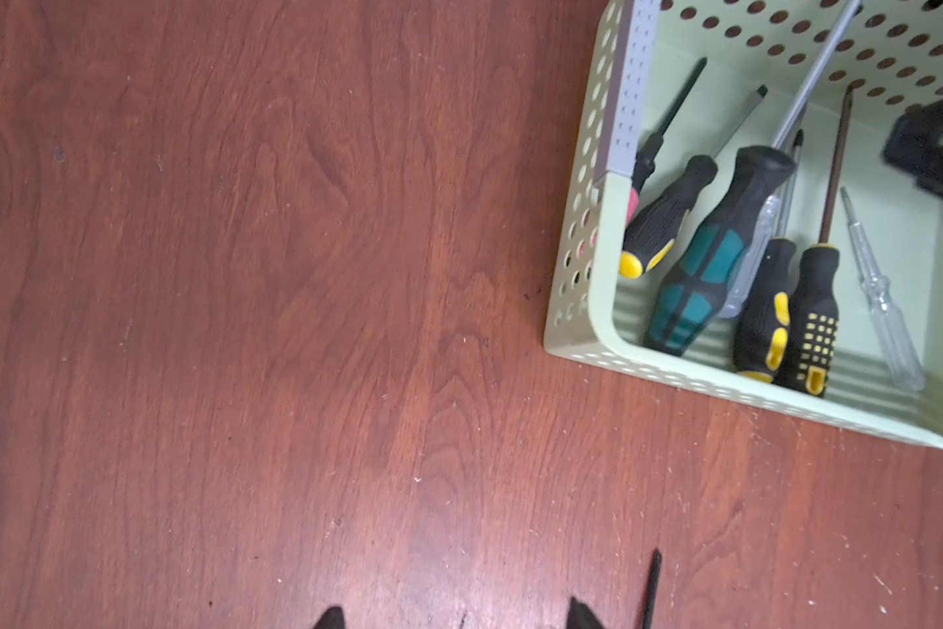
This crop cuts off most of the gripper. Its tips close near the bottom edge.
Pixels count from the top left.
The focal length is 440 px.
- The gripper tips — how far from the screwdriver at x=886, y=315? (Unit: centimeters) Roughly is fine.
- 35 centimeters
